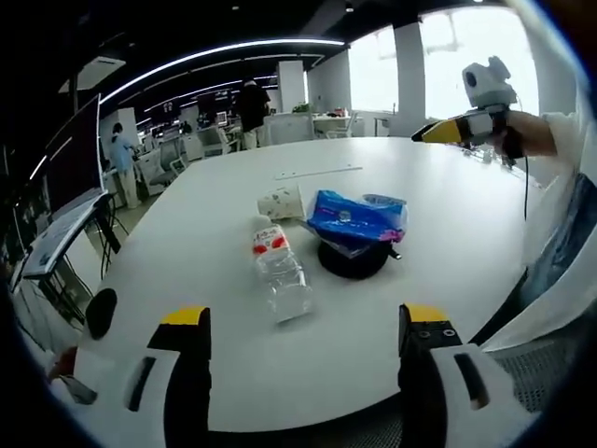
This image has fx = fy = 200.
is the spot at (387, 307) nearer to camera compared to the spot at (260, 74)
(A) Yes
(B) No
A
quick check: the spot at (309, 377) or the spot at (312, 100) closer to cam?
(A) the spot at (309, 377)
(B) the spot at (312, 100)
A
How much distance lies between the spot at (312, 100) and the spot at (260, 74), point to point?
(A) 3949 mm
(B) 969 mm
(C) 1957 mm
C
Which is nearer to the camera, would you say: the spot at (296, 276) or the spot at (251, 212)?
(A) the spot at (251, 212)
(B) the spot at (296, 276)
B
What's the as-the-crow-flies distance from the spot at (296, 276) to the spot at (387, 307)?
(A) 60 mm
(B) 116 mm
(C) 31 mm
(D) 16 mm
B
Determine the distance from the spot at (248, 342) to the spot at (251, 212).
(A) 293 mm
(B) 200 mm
A
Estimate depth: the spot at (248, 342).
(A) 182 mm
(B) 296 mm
A
